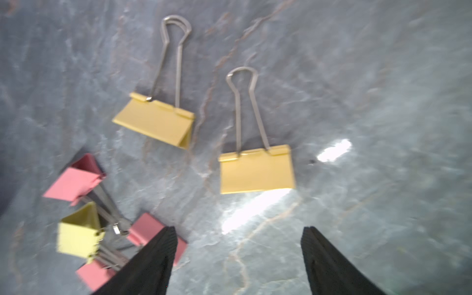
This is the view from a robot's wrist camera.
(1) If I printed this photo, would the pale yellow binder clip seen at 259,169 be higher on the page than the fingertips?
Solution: yes
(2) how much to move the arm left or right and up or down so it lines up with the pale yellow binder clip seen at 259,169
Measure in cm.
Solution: right by 1.5 centimeters, then up by 2.2 centimeters
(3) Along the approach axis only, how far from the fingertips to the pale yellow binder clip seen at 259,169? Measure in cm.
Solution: 3.3 centimeters
